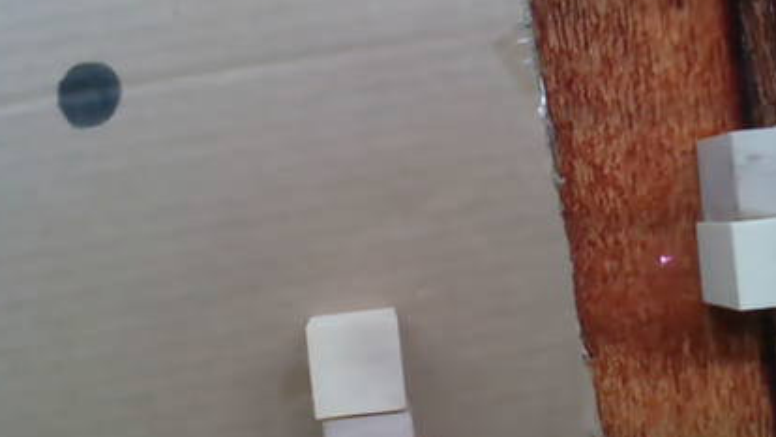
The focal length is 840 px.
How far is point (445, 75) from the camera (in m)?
0.30
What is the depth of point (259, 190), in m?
0.30
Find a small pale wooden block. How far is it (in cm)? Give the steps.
Position in the image: (353, 340)
Edge pixels: (350, 314), (361, 415)
Size in the image = √((361 − 350)² + (415 − 314)²) = 102 px
True size ≈ 3.2 cm
Depth = focal length × true size ÷ size in the image = 840 × 3.2 ÷ 102 = 26.4 cm
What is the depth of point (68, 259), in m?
0.30
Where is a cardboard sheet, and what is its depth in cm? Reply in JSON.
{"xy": [66, 280], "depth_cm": 29.6}
